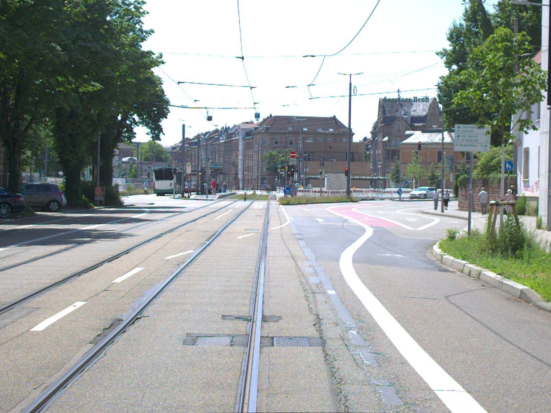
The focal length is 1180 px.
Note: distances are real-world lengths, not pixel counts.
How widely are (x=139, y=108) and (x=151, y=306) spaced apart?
5690 centimetres

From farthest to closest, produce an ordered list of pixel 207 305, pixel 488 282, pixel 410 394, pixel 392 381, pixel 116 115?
pixel 116 115, pixel 488 282, pixel 207 305, pixel 392 381, pixel 410 394

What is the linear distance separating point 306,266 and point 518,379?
12317 mm

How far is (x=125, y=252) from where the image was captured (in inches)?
1014

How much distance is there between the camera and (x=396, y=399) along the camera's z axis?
870 centimetres

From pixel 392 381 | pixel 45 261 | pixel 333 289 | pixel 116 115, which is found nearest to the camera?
pixel 392 381

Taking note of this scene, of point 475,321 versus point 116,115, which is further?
point 116,115

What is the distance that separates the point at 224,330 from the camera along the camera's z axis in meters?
12.6

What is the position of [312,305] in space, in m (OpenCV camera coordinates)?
(0.48, 1.28, 15.41)

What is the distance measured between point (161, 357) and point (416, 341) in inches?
114

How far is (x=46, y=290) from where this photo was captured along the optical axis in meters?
17.0

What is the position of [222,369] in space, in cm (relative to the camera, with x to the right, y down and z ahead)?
(-45, 136, 993)

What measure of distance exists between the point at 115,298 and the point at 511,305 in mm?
5496

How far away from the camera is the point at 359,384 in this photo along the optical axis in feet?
30.5

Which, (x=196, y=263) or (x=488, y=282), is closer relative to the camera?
(x=488, y=282)

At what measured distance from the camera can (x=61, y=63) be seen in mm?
48785

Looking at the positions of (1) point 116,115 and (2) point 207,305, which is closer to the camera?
(2) point 207,305

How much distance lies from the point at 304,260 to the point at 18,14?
21.0 metres

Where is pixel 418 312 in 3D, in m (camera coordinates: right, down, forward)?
(1.82, 1.34, 15.06)

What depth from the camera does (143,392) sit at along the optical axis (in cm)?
884

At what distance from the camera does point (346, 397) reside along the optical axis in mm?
8697

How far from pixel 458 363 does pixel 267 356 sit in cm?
175

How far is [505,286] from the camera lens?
19738mm
